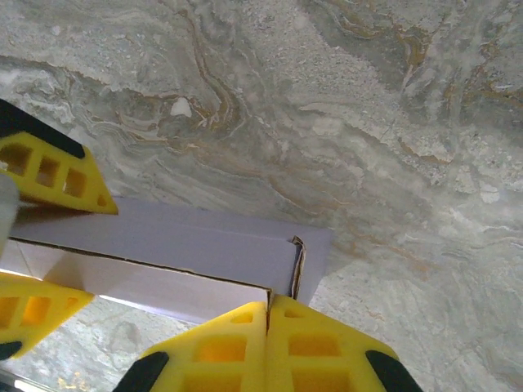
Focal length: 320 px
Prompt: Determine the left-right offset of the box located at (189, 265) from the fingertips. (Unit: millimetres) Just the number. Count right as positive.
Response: -29

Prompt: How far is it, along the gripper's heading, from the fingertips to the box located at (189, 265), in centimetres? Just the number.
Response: 3.1

